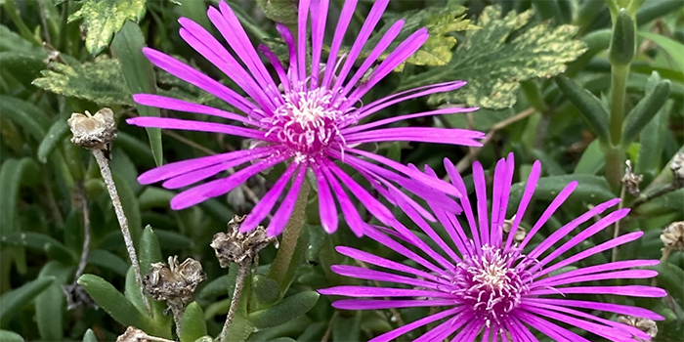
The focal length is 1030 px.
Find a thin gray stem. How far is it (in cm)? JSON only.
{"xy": [121, 219], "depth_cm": 13.1}
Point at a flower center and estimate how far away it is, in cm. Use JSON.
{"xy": [310, 121], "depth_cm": 13.3}
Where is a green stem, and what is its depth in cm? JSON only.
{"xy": [290, 238], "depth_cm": 13.1}
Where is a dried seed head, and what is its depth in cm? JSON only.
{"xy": [239, 242], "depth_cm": 12.4}
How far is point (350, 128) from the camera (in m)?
0.136
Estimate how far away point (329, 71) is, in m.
0.137
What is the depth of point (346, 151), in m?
0.133
